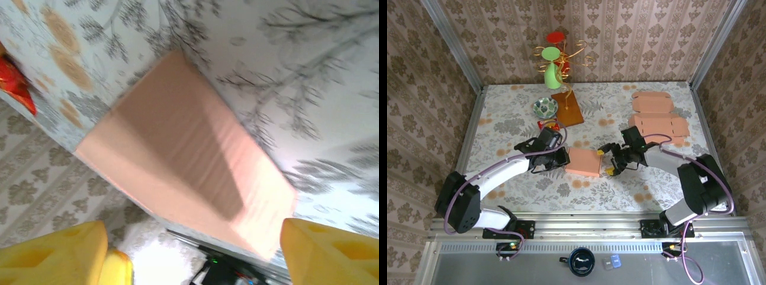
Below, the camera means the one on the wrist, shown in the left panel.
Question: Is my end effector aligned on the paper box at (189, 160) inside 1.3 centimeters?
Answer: No.

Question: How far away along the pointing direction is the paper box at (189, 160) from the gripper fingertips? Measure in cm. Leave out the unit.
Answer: 1.4

